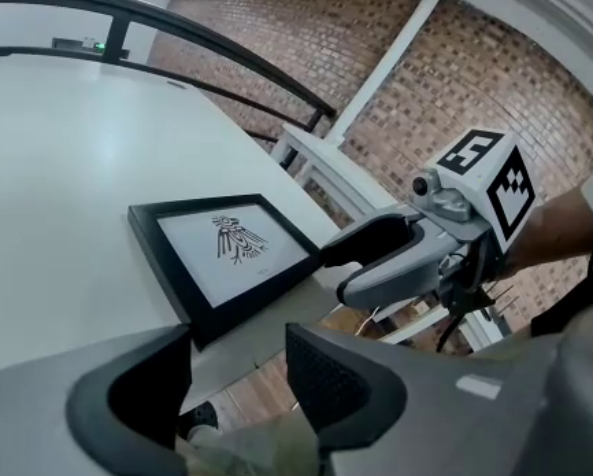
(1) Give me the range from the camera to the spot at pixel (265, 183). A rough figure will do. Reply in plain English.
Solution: Approximately 321 millimeters.
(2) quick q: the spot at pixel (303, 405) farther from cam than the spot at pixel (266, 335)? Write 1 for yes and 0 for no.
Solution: 0
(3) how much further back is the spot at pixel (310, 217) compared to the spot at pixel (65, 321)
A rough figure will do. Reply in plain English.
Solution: That's about 272 millimeters.
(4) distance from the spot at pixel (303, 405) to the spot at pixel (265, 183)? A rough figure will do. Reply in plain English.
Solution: That's roughly 294 millimeters.
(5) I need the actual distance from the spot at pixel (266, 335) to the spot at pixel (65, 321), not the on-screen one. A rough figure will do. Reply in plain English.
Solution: I get 130 millimeters.
